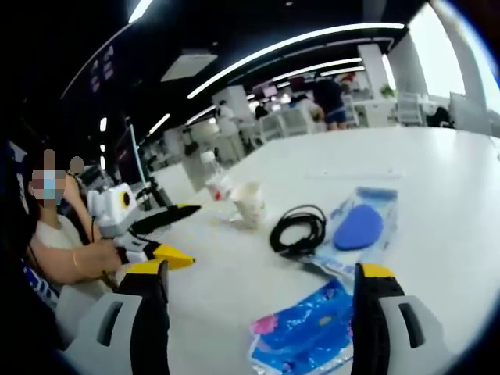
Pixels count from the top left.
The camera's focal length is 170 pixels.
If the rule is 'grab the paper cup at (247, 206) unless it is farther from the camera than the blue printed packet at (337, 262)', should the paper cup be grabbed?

No

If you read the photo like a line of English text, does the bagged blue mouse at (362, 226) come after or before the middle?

After

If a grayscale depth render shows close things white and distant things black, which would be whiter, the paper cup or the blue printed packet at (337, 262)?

The blue printed packet

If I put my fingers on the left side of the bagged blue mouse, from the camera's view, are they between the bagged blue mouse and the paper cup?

Yes

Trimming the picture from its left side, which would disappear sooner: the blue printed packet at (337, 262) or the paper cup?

The paper cup

